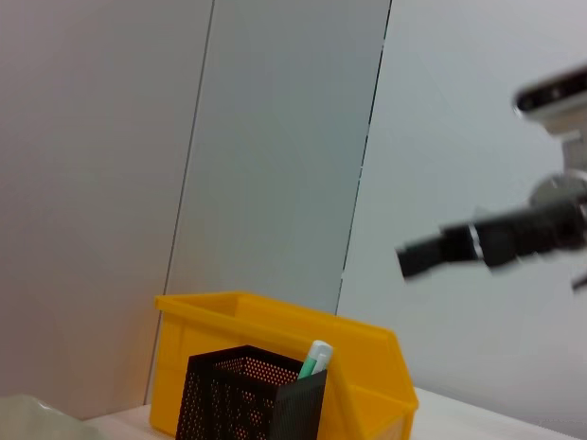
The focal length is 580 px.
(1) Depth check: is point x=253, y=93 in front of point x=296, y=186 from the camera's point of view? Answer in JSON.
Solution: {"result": true}
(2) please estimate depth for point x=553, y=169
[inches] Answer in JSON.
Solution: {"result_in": 31.7}
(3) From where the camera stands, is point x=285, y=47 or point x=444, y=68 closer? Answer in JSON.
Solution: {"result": "point x=285, y=47"}
